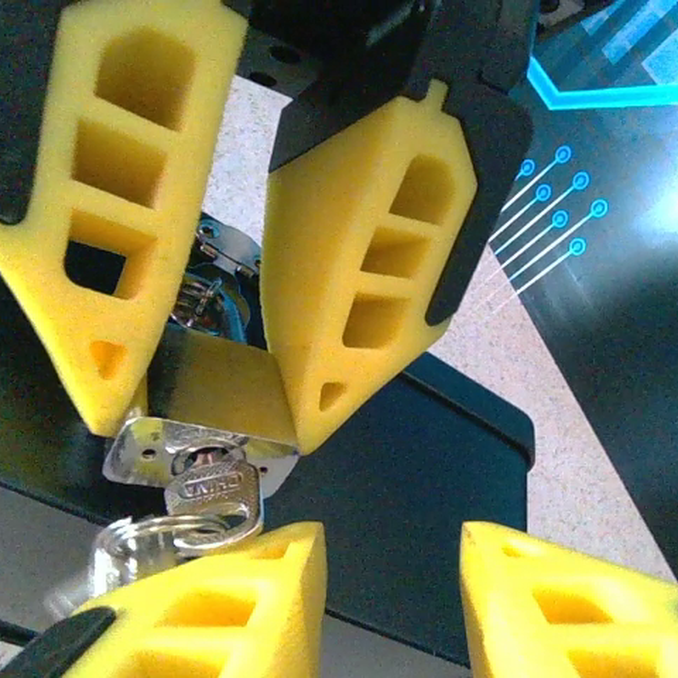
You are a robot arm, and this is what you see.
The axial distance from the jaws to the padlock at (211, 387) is 0.013 meters.
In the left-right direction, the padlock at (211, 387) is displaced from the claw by 0.031 meters to the left.
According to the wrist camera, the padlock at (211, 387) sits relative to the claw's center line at 0.024 meters up.
